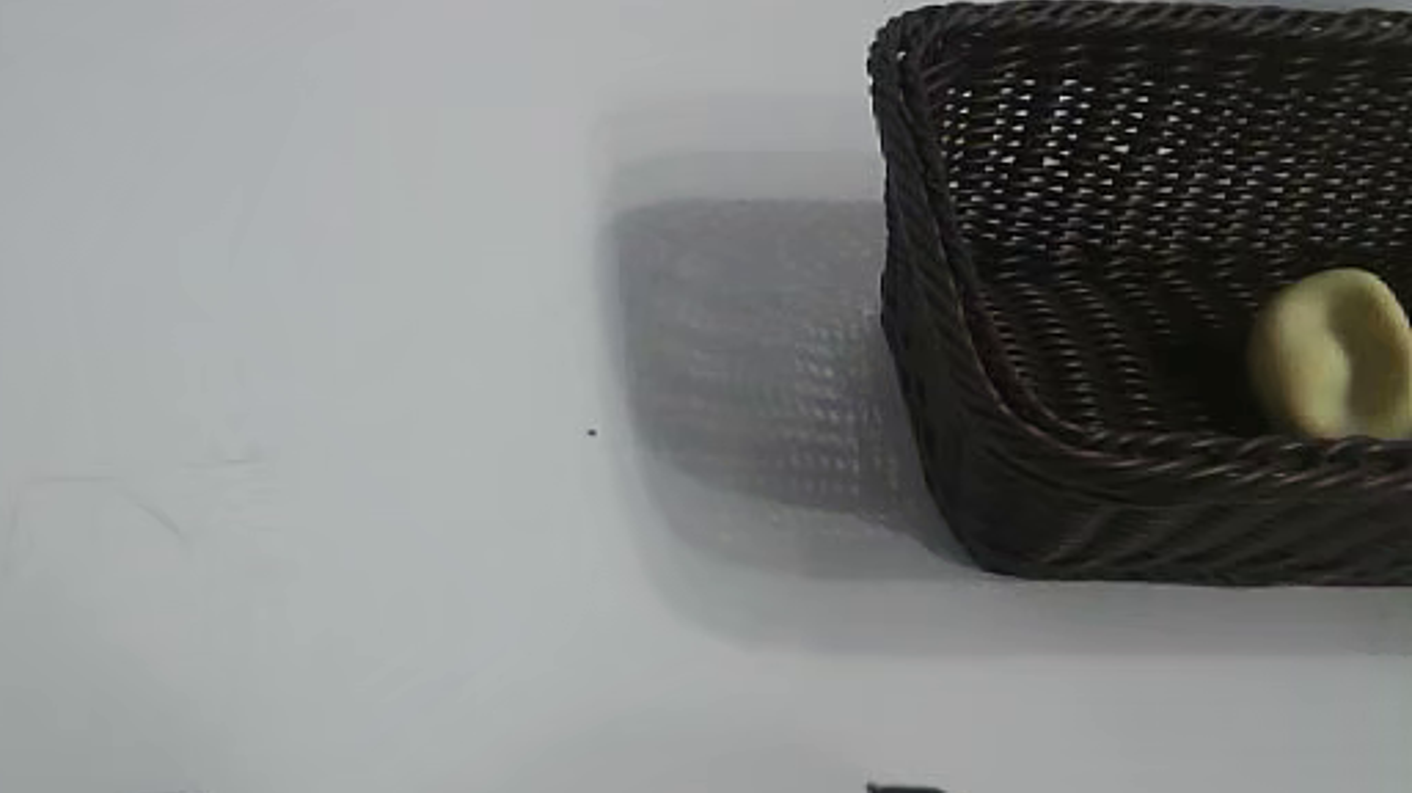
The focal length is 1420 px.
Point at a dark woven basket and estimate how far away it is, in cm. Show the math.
Pixel: (1116, 172)
Endpoints: (1140, 6), (1140, 576)
Size in pixels = 576 - 6 = 570 px
Real size ≈ 18.5 cm
Distance = focal length × real size / size in pixels = 1420 × 18.5 / 570 = 46.1 cm
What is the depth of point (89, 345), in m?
0.481
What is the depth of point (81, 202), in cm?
52.5
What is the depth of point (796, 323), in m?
0.514
